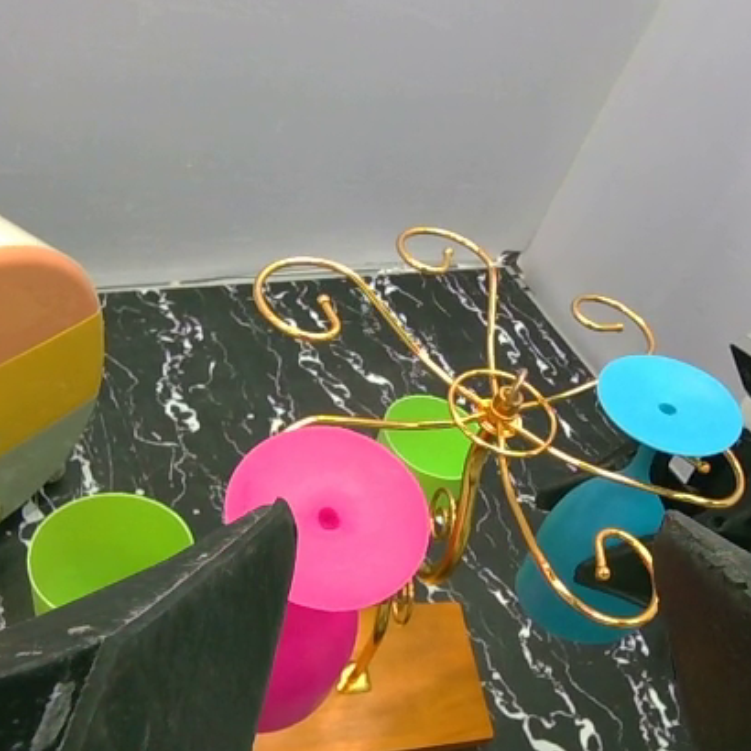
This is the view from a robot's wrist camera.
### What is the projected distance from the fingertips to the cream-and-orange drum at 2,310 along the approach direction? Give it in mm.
Approx. 231 millimetres

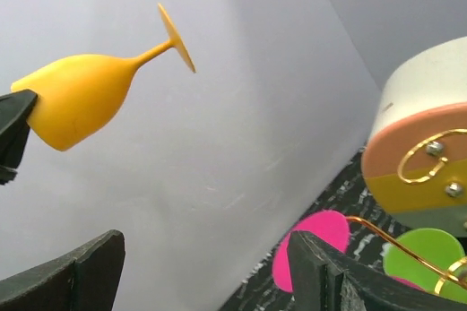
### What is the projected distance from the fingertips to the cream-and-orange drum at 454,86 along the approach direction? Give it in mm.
Approx. 282 millimetres

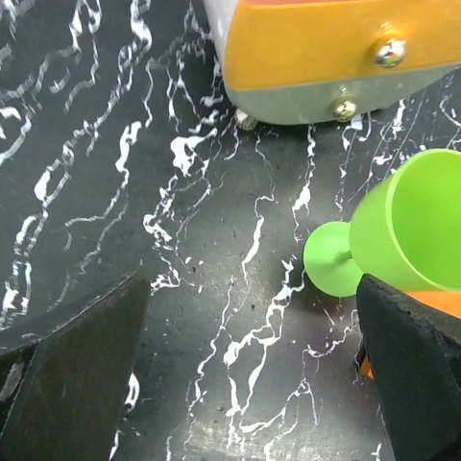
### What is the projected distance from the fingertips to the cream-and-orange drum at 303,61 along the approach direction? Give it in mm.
Approx. 180 millimetres

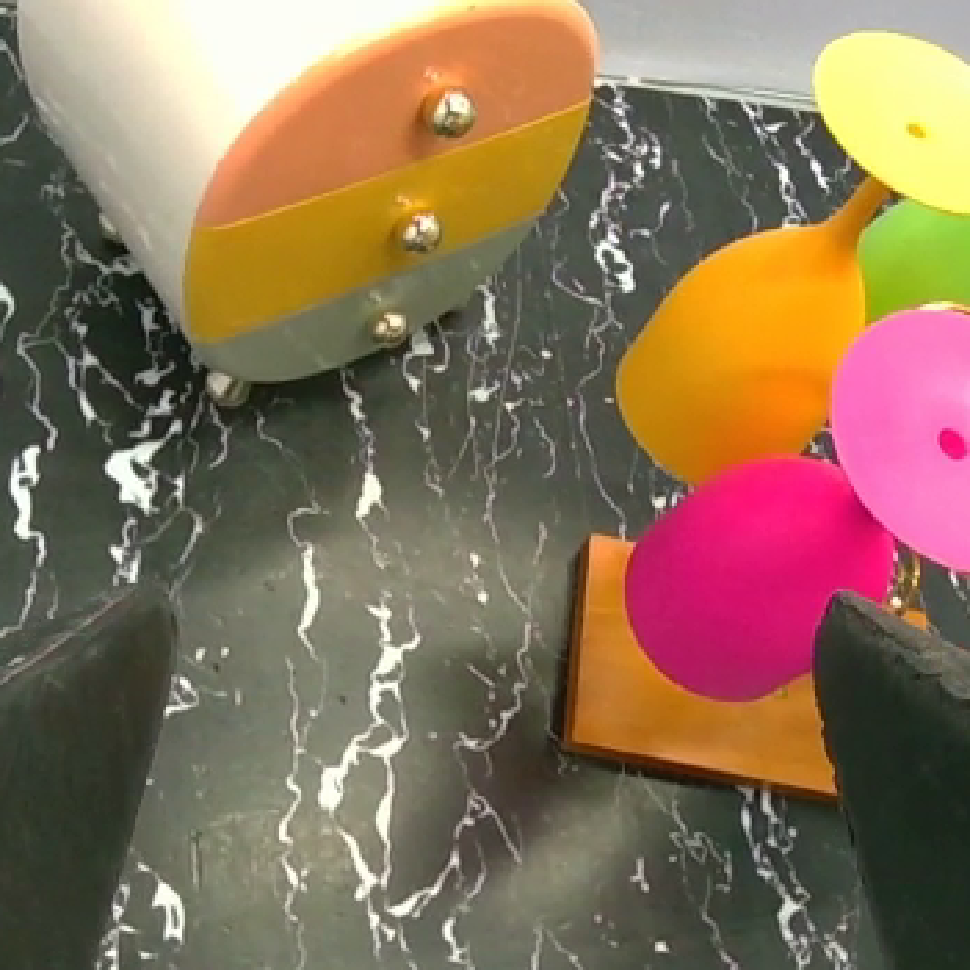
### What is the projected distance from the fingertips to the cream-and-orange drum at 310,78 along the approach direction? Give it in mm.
Approx. 294 millimetres

